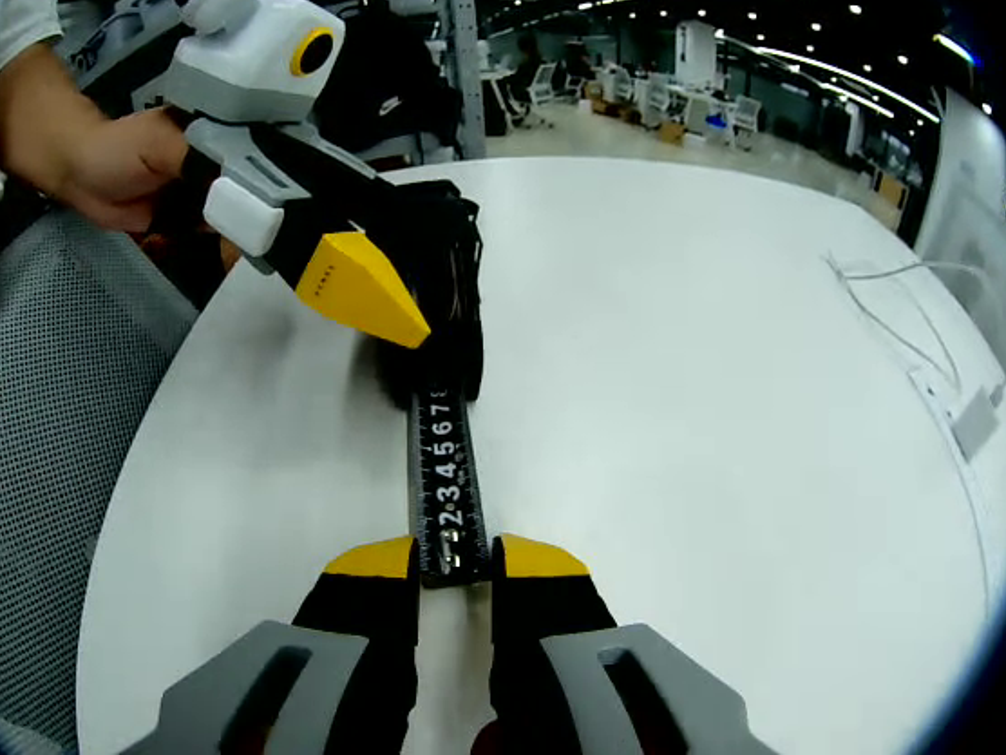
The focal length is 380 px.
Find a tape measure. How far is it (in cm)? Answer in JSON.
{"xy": [449, 533], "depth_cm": 11.2}
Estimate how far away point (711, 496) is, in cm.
12.5
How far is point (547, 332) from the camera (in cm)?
21.5
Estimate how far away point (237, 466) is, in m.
0.164
